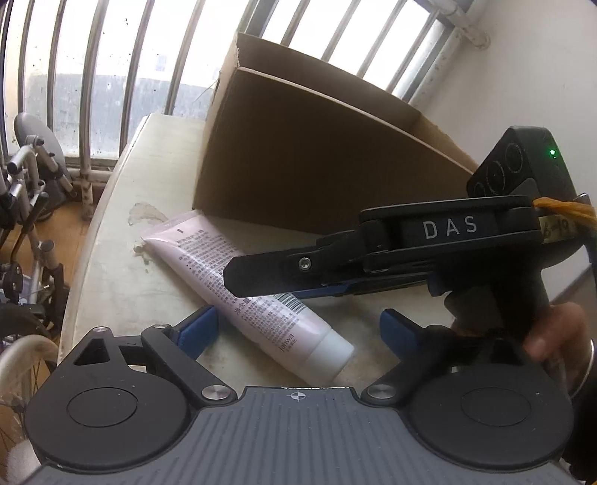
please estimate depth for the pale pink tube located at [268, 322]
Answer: around 5.2 in
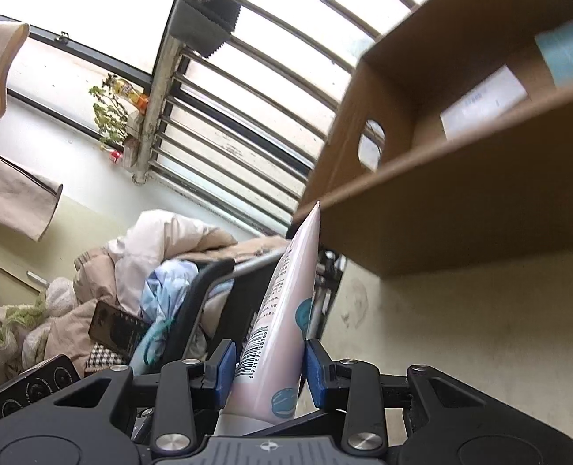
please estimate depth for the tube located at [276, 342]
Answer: around 4.8 in
